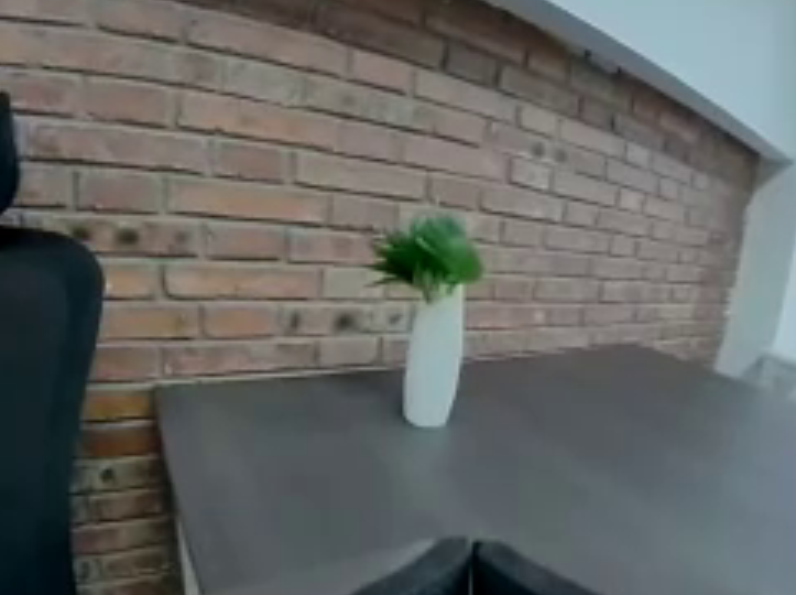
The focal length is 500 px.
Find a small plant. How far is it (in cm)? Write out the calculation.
Location: (434, 252)
Opposite edges: (381, 280), (471, 239)
Apparent size = sqrt((471 - 381)^2 + (280 - 239)^2) = 99 px
Actual size: about 12.9 cm
Distance from the camera = focal length * actual size / apparent size = 500 * 12.9 / 99 = 65.2 cm
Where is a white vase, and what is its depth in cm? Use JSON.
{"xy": [440, 318], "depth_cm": 66.2}
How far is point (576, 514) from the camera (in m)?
0.521
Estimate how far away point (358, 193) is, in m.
0.793
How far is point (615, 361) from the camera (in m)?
1.148
